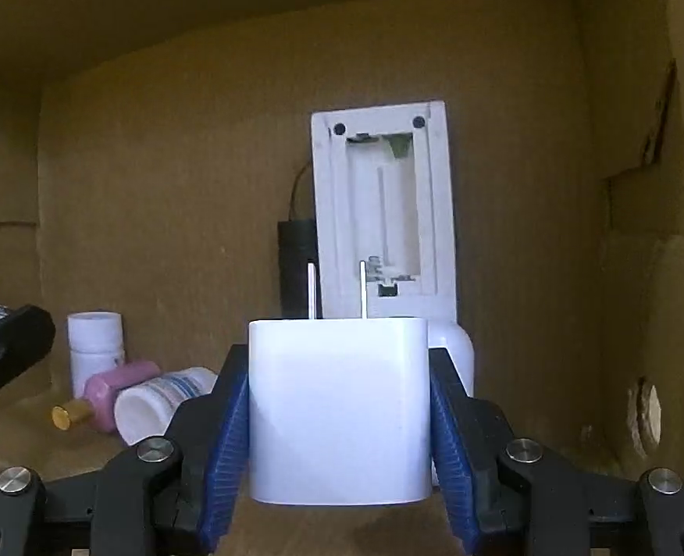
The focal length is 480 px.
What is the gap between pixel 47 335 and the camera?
140 mm

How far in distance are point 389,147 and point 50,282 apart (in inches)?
7.55

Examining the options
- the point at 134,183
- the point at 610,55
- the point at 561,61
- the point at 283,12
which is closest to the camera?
the point at 610,55

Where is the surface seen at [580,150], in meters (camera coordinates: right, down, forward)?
(0.084, -0.044, 0.150)

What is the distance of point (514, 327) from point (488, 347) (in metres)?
0.011

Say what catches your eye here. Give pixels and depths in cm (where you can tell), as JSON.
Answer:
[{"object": "white earbud case", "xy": [453, 351]}, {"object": "white plug charger", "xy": [338, 409], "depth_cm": 9.8}]

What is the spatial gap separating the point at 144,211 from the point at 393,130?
12.1 centimetres

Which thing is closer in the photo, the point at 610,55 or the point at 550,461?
the point at 550,461

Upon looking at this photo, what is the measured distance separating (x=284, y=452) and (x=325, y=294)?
67 millimetres

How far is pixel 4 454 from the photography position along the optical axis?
0.149 metres

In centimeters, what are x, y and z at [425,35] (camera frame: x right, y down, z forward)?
(3.1, -8.9, 16.0)

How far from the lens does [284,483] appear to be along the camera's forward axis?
9.5cm

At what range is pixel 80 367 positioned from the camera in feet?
0.622

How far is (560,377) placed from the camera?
156mm

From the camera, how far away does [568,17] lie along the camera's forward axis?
145mm

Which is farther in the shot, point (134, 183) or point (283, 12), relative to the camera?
point (134, 183)

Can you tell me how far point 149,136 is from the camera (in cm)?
19.7

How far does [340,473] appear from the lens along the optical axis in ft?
0.310
